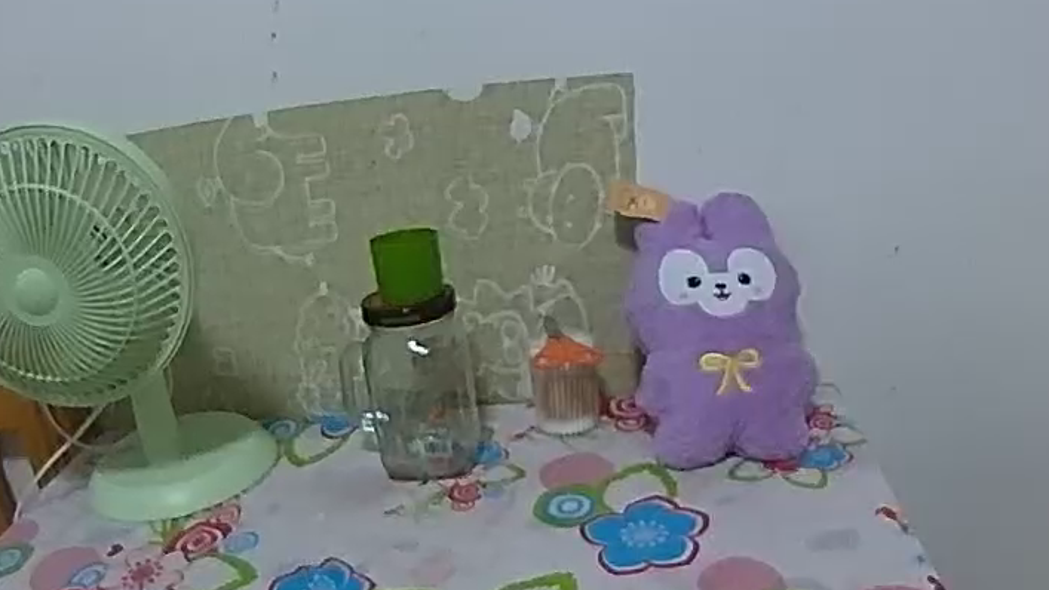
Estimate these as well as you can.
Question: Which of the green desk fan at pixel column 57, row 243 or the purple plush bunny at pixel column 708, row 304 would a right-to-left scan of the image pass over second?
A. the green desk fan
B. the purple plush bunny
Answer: A

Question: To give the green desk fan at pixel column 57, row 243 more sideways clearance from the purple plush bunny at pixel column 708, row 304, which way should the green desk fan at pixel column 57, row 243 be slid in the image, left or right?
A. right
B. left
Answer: B

